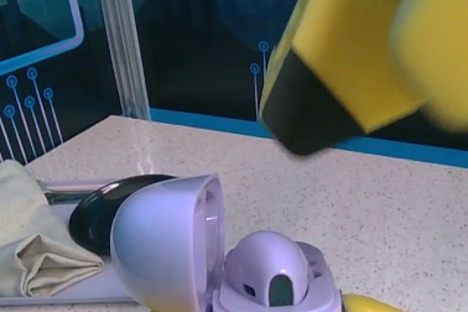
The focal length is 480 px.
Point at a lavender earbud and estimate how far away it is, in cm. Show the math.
Pixel: (274, 279)
Opposite edges: (233, 250), (306, 287)
Span in the image = √((306 - 233)² + (287 - 250)²) = 82 px
Actual span ≈ 1.3 cm
Distance = focal length × actual span / span in the image = 480 × 1.3 / 82 = 7.6 cm
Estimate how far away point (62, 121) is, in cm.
78.6
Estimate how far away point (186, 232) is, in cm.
7.0
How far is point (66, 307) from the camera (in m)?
0.461
